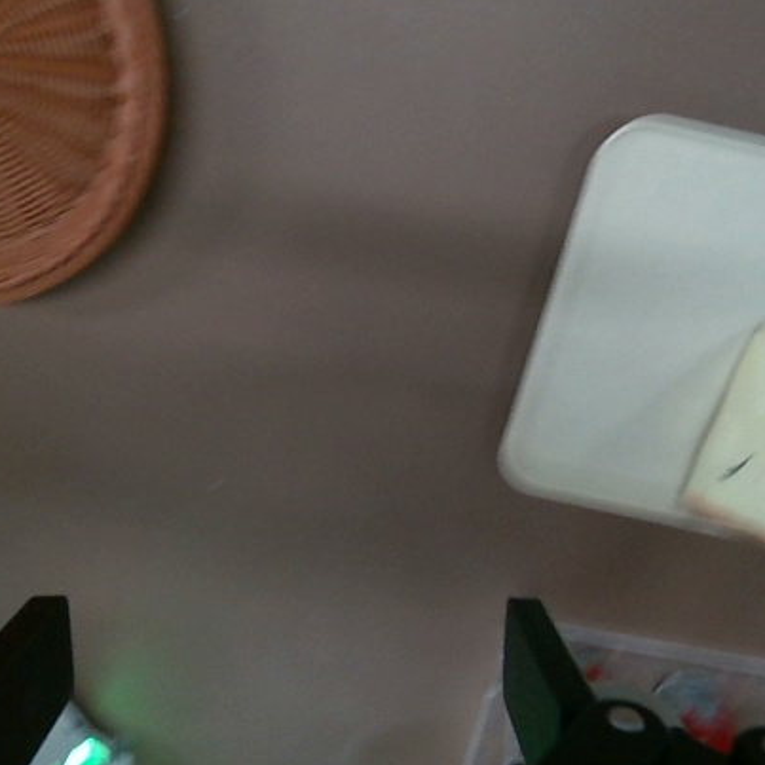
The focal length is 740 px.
From the hand camera's perspective, the tray seen at <684, 268> is offset from the gripper centerline by 2.6 in up.
Horizontally, the tray seen at <684, 268> is offset from the gripper to the right.
Moving straight along its axis, the tool tip reaches the level of the tray seen at <684, 268> after 13.0 in.
